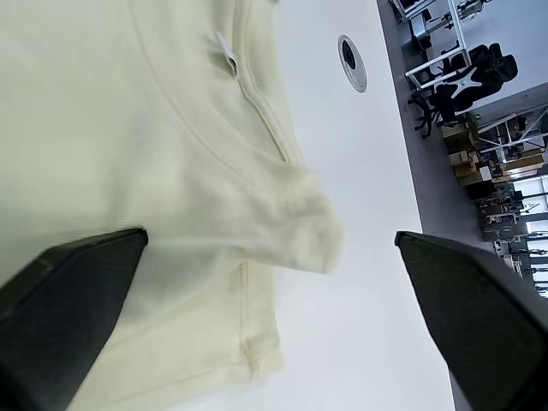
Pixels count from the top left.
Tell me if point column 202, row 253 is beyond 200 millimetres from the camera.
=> nope
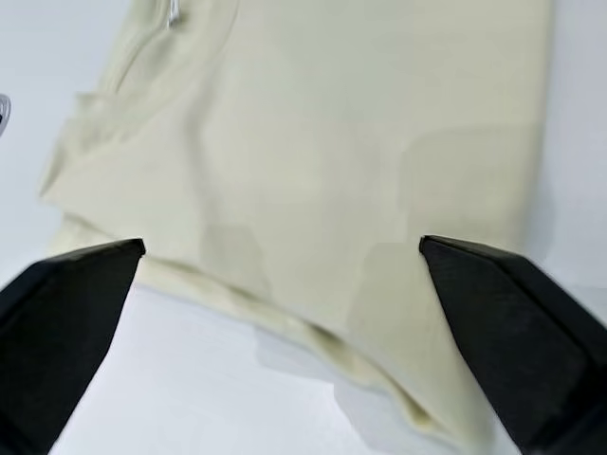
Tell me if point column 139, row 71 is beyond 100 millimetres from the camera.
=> yep
